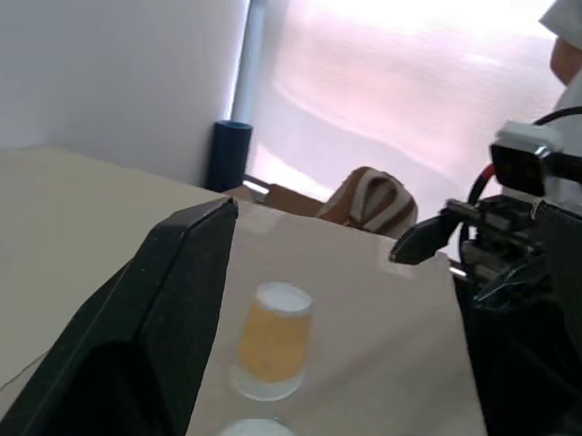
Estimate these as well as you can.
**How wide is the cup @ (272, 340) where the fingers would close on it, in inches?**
2.3 in or so.

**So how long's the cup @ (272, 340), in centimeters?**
10.0 cm end to end.

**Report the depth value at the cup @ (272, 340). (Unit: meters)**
Roughly 0.376 m from the viewpoint.

